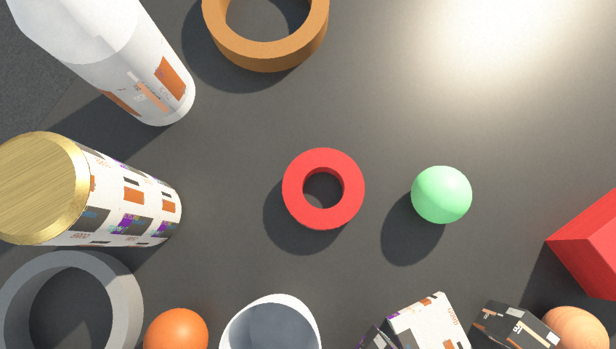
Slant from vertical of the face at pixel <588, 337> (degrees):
78
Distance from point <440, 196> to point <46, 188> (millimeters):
228
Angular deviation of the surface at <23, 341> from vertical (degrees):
0
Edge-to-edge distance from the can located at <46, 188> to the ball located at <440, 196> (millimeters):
176
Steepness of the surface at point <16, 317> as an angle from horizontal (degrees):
90
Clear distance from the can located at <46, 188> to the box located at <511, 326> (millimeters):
235
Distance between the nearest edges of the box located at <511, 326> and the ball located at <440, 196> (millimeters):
64
